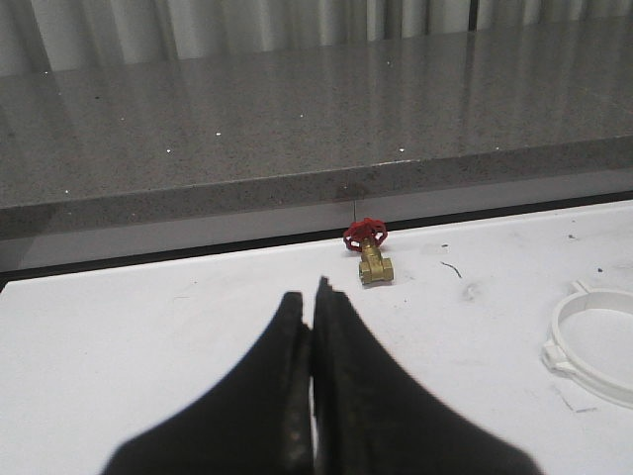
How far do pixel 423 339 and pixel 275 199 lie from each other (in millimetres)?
233

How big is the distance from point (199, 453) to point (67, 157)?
67.1cm

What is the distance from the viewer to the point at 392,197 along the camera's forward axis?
59.3cm

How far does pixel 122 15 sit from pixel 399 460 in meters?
1.117

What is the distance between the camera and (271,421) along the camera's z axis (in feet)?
0.221

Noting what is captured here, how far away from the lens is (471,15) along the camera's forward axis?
3.678 ft

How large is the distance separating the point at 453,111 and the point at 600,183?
0.211m

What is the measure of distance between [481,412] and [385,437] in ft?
1.202

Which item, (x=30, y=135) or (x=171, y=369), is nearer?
(x=171, y=369)

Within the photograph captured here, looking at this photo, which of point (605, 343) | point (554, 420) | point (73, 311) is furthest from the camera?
point (73, 311)

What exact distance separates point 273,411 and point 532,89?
0.786 m

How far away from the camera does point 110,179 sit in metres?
0.576

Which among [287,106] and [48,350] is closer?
[48,350]

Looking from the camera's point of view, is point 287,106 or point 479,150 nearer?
point 479,150

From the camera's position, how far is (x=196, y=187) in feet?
1.804

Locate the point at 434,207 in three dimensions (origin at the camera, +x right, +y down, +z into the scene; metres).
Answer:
(0.148, -0.010, 0.611)

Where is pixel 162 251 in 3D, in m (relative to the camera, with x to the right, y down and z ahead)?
(-0.191, 0.045, 0.601)

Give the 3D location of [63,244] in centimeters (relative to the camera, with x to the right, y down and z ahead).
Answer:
(-29.6, 3.4, 57.0)

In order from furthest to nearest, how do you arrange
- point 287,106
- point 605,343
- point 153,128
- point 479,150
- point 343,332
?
point 287,106 > point 153,128 > point 479,150 > point 605,343 > point 343,332

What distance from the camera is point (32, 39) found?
1036 millimetres

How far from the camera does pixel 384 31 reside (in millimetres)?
1103

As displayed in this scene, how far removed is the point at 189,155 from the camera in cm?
62.3

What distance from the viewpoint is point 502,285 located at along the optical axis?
51.2 centimetres
